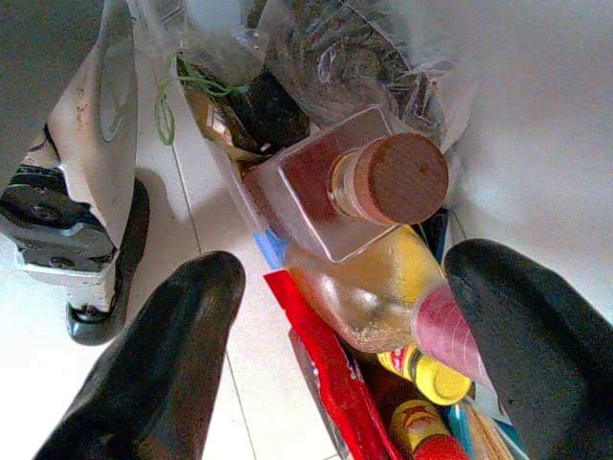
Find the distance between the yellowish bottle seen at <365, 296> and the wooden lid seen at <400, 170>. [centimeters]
9.5 centimetres.
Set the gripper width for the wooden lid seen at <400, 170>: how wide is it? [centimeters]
2.9 centimetres.
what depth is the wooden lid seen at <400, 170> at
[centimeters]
11.8 centimetres.
